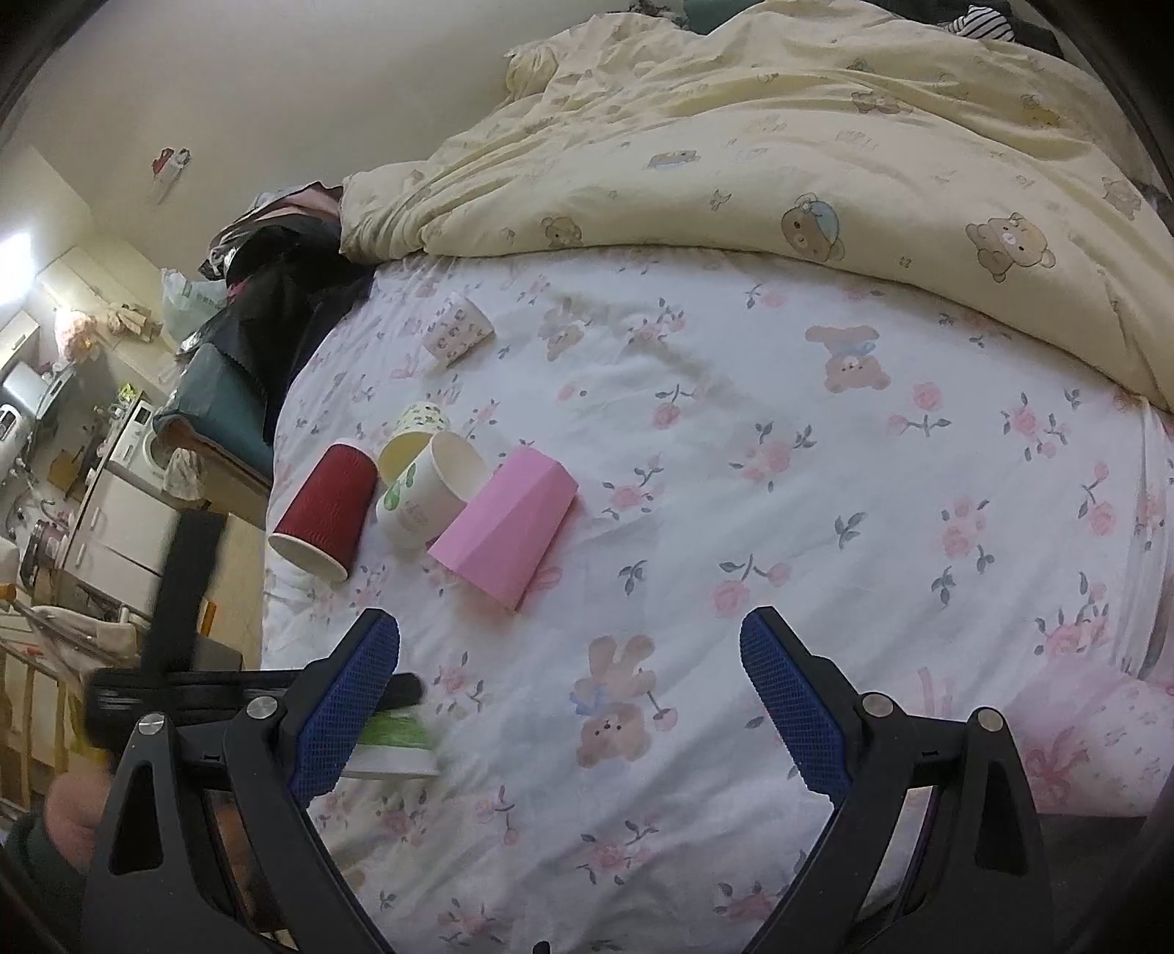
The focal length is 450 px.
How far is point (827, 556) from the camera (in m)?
0.210
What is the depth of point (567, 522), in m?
0.309
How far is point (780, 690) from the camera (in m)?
0.089
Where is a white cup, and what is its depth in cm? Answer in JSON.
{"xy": [446, 475], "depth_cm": 30.6}
